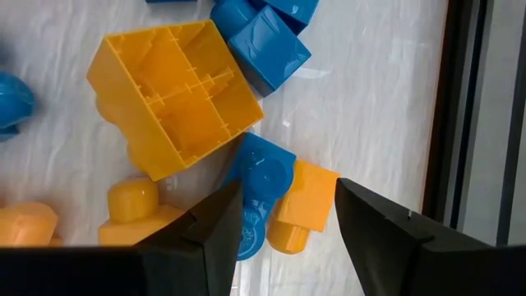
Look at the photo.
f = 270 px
Prompt: If your eyes travel down the frame, which of the blue block @ (262, 185) or the big yellow block @ (172, 90) is the final one they meet?
Response: The blue block

Prompt: If the arm must stay on the far side of the big yellow block @ (172, 90) from the blue block @ (262, 185), which side of the big yellow block @ (172, 90) should it be on, left or right?
Response: Left

Prompt: A bar sliding in from the left side of the image would reach which one last, the blue block @ (262, 185) or the big yellow block @ (172, 90)?
Response: The blue block

